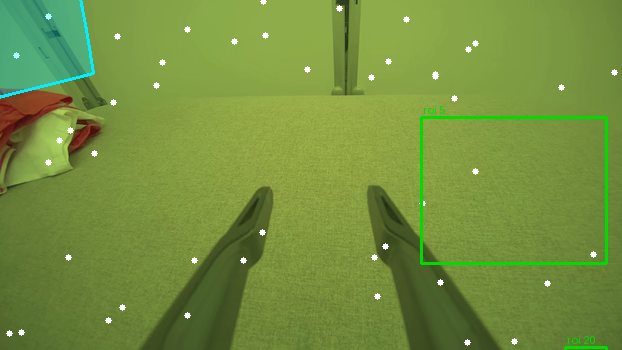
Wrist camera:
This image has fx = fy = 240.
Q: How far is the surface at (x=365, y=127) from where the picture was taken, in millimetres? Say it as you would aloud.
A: three hundred forty-six millimetres
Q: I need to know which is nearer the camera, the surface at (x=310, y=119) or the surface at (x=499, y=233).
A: the surface at (x=499, y=233)
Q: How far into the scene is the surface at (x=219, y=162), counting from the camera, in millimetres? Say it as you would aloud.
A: three hundred ten millimetres
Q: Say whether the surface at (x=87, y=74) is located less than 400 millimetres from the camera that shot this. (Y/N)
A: N
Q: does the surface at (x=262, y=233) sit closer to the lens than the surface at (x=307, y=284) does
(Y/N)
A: Y
